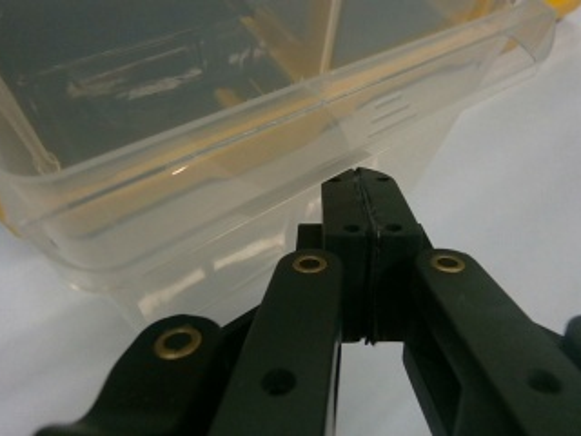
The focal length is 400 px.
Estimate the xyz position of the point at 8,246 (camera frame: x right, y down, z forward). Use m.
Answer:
(-0.109, 0.011, 0.163)

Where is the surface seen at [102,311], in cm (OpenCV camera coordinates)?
(-6.8, 3.4, 14.9)

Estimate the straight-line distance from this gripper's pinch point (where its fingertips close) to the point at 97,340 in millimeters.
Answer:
103

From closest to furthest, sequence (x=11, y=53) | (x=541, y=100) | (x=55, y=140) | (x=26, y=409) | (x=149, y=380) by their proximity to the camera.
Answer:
(x=149, y=380) → (x=26, y=409) → (x=55, y=140) → (x=11, y=53) → (x=541, y=100)

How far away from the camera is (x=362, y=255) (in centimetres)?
8.2

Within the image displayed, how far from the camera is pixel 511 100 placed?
0.24 metres

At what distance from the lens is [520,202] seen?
0.637 ft

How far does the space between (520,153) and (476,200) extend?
0.168 ft

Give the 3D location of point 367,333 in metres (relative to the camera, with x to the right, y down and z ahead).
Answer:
(0.017, 0.026, 0.087)

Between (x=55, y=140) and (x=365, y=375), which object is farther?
(x=55, y=140)

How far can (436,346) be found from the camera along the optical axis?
0.07 metres

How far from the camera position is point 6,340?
144 mm

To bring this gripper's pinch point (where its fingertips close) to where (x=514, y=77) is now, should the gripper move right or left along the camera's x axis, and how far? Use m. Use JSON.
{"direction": "right", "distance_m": 0.133}

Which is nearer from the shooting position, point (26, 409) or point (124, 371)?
point (124, 371)

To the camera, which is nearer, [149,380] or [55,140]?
[149,380]

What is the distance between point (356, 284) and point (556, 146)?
0.21 m

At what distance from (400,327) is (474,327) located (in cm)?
2.8

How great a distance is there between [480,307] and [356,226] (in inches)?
1.25

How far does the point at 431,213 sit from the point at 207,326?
0.15 metres

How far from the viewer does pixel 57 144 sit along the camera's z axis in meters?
0.19

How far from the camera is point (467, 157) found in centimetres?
20.8

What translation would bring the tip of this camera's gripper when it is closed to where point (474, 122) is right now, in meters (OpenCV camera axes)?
(0.095, -0.052, 0.117)

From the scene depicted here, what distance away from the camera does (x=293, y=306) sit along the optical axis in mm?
66

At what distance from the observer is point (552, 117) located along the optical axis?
0.23m

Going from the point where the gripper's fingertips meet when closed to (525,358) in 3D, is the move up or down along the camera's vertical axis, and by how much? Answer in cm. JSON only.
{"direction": "down", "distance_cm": 2.4}

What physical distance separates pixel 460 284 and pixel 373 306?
0.81 inches

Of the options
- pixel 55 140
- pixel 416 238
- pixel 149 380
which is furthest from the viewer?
pixel 55 140
